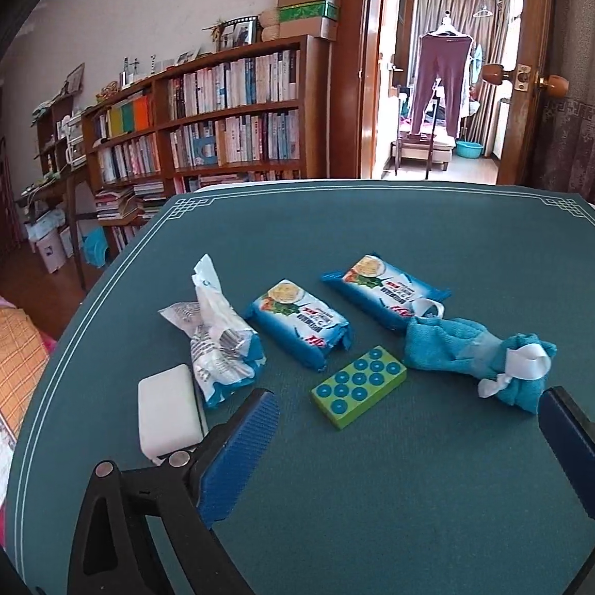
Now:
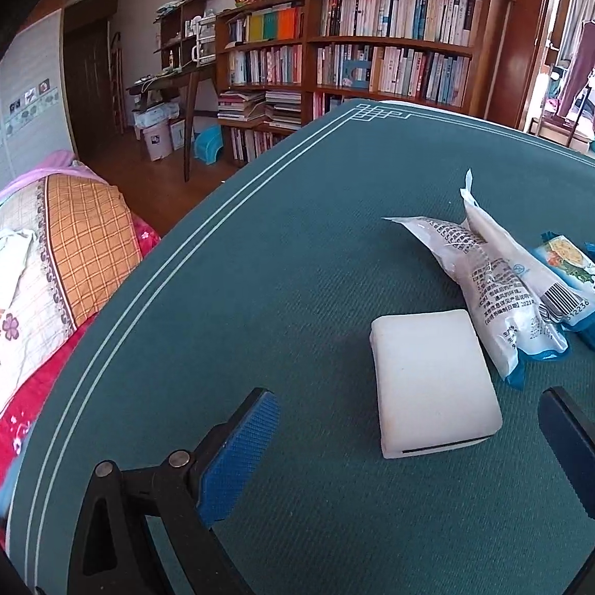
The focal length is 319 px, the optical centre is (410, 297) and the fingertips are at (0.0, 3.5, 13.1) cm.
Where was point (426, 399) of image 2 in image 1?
[158, 421]
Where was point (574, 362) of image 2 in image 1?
[290, 380]
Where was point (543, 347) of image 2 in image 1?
[237, 377]
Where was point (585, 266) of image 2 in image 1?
[296, 300]
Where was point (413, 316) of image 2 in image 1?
[157, 374]
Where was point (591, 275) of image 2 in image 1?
[299, 307]
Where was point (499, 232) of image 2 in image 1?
[206, 303]
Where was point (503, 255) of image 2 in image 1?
[203, 319]
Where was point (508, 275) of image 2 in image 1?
[203, 333]
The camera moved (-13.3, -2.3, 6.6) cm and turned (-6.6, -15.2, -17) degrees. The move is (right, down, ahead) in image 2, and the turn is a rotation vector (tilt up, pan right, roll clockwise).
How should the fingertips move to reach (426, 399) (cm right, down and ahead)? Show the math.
Same point in image 1: (158, 421)
Lens distortion: too large to triangulate
Estimated depth ≈ 11.5 cm
Right of the camera = (x − centre x) × depth / focal length = (426 − 410) × 11.5 / 319 = 0.6 cm
Down from the camera = (y − centre y) × depth / focal length = (399 − 297) × 11.5 / 319 = 3.7 cm
From the fingertips = (right, down, depth) − fingertips = (0.6, 3.7, 11.5) − (0.0, 3.5, 13.1) = (0.6, 0.2, -1.6) cm
Between the fingers? yes
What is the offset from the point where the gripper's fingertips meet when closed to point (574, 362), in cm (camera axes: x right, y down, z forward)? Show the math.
Same point in image 1: (290, 380)
Lens distortion: too large to triangulate
Estimated depth ≈ 16.5 cm
Right of the camera ≈ 9.5 cm
Down from the camera ≈ 3.7 cm
From the fingertips = (right, down, depth) − fingertips = (9.5, 3.7, 16.5) − (0.0, 3.5, 13.1) = (9.5, 0.2, 3.4) cm
Between the fingers? no
